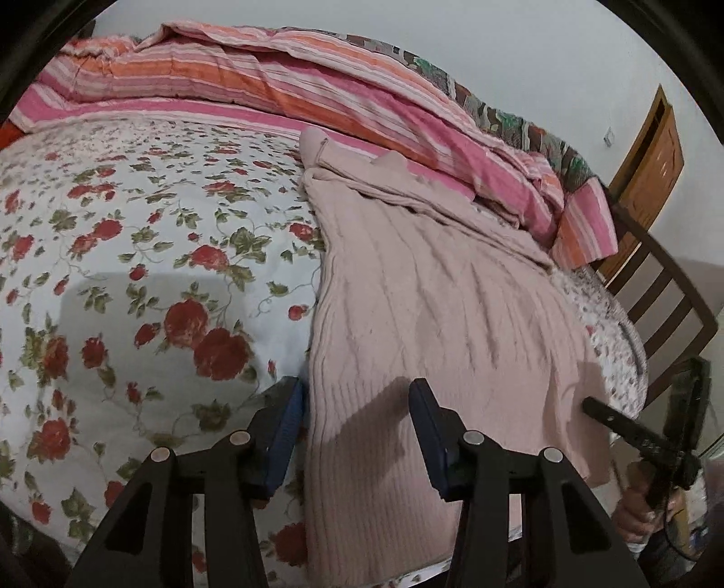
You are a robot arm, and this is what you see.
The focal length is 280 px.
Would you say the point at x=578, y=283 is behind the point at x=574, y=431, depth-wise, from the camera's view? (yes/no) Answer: Yes
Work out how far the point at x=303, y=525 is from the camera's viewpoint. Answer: 8.0 centimetres
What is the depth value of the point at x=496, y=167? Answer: 50.6 centimetres
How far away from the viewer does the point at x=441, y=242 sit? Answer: 23.0 centimetres
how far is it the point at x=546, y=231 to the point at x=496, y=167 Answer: 27.7 centimetres
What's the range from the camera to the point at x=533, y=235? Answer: 66.2 centimetres
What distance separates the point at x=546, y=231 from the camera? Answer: 63.6 centimetres
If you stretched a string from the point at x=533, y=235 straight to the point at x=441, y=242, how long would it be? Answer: 63.1 centimetres
